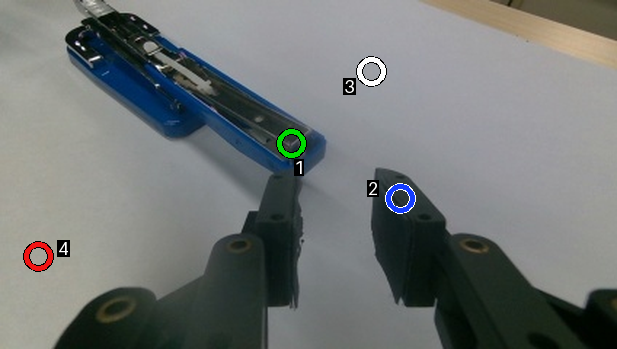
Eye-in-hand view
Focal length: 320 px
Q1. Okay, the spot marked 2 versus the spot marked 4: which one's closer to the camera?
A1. spot marked 2

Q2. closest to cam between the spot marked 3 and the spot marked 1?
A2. spot marked 1

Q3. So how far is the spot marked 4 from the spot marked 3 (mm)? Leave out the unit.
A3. 217

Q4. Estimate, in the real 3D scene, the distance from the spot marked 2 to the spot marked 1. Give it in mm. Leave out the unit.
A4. 63

